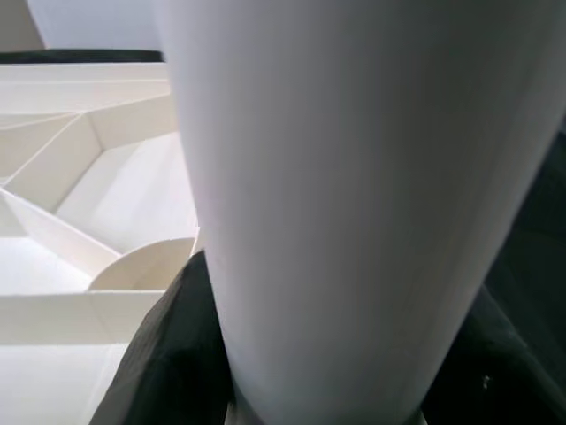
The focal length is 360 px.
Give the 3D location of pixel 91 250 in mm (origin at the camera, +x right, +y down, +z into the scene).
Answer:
(-105, 23, 197)

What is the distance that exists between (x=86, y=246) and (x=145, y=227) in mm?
51

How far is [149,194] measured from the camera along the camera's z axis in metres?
0.284

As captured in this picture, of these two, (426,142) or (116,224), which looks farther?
(116,224)

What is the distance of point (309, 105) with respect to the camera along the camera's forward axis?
0.043m

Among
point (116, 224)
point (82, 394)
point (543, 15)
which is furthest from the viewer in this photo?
point (116, 224)

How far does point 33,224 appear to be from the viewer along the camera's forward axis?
0.226 m

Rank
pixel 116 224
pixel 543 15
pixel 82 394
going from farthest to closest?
pixel 116 224, pixel 82 394, pixel 543 15

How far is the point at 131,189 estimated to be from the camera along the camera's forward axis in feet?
0.952

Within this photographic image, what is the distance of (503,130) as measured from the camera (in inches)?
1.73

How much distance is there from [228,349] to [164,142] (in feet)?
1.060

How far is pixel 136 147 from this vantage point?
1.129ft

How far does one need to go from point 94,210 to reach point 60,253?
51 mm

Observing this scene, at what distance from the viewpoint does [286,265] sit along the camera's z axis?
0.055 m

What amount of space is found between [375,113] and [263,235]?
23mm

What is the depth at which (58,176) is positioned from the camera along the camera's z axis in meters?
0.281

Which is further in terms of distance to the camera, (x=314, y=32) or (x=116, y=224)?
(x=116, y=224)

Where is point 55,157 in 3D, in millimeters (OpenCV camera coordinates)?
(-180, -40, 284)

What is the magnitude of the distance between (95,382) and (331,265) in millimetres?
153

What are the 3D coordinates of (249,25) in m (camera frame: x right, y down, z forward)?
(-0.004, -0.021, 0.040)

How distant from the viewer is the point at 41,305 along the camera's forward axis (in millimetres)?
158

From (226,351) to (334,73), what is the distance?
4.7 cm

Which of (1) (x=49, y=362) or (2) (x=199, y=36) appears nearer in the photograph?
(2) (x=199, y=36)
